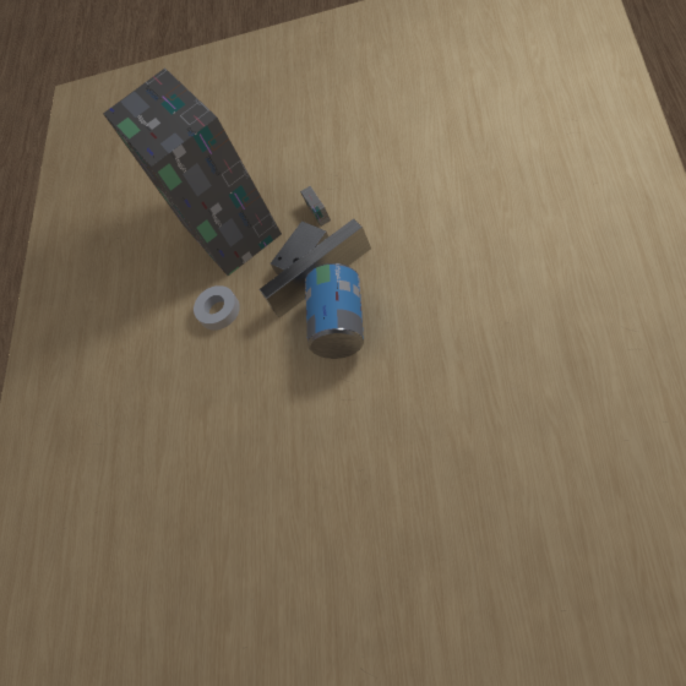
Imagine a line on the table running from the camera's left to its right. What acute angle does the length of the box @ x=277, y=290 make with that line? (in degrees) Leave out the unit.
35

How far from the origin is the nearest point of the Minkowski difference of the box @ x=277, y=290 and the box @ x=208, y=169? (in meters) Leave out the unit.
0.10

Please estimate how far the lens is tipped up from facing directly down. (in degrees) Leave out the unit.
33

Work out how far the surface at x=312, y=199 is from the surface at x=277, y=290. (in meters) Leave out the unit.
0.17

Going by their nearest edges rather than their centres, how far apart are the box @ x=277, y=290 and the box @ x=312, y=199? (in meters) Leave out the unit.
0.07

